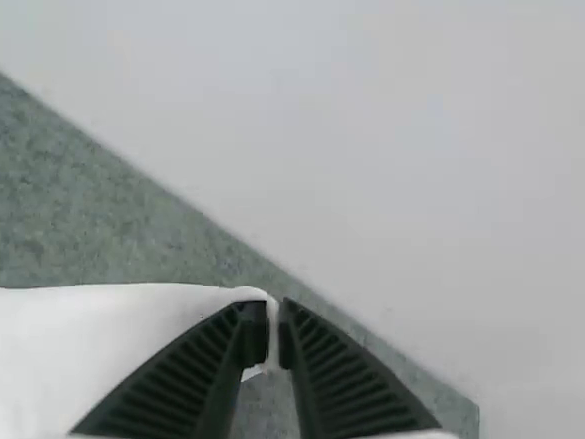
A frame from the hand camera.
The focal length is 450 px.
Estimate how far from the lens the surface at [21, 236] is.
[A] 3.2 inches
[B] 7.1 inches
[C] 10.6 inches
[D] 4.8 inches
[C] 10.6 inches
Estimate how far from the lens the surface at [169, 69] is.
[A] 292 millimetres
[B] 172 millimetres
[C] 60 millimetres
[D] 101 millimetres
[A] 292 millimetres
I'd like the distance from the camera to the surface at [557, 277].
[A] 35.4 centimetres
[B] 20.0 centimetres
[A] 35.4 centimetres
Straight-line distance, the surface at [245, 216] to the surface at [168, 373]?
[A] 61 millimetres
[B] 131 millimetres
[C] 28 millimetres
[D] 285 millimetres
[D] 285 millimetres
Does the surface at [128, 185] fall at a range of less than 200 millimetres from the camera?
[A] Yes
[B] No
[B] No
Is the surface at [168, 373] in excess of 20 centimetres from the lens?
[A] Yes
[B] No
[B] No
